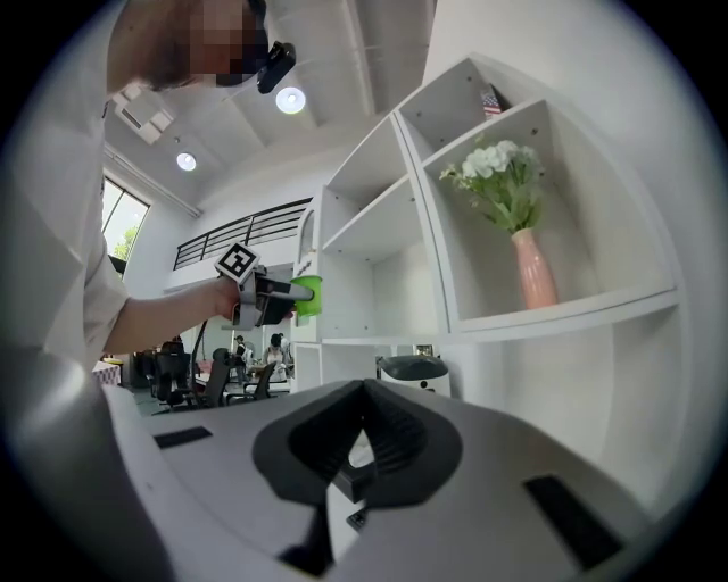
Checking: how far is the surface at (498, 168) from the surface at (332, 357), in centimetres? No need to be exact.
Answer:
I'd say 61 cm.
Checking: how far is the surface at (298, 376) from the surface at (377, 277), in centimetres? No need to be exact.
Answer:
I'd say 55 cm.
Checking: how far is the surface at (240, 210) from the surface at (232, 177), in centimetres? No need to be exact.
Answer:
I'd say 165 cm.
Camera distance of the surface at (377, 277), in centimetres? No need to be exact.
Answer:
The camera is 71 cm from the surface at (377, 277).
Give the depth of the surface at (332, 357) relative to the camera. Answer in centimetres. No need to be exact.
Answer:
It's 53 cm away.
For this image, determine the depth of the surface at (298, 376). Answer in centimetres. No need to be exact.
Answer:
Maybe 68 cm.
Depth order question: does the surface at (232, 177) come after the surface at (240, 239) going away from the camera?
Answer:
Yes.
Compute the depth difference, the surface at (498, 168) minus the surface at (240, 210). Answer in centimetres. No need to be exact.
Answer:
Looks like -299 cm.
